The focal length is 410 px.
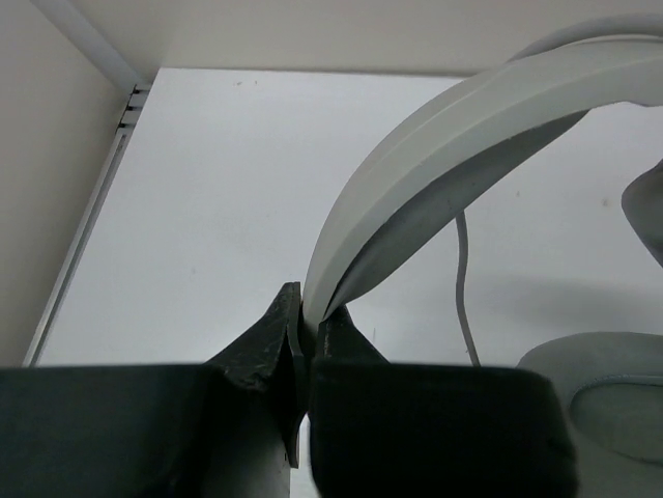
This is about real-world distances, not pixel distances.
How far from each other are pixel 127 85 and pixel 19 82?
0.521 ft

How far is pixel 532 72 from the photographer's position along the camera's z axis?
8.6cm

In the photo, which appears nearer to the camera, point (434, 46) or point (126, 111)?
point (434, 46)

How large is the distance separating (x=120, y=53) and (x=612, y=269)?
663 mm

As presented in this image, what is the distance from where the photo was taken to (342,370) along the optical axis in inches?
1.40

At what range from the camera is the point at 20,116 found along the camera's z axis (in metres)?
0.464

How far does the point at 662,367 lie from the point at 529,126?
14.2 centimetres

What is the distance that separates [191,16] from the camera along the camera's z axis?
478mm

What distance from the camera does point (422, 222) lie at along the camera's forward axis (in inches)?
4.24

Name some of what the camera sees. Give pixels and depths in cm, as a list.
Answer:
- headband [466,135]: 8.5 cm
- padded ear cup [611,394]: 16.2 cm

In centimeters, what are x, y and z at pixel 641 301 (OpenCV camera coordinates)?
(28.1, 4.4, 36.4)

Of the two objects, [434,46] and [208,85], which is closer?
[434,46]

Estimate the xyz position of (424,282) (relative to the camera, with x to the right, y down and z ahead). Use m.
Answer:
(0.093, 0.030, 0.407)

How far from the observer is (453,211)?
0.354 ft

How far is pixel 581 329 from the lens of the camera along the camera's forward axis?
366 mm

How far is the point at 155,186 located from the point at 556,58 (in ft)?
1.650

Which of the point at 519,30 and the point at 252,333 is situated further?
the point at 519,30

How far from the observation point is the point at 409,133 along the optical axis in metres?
0.097
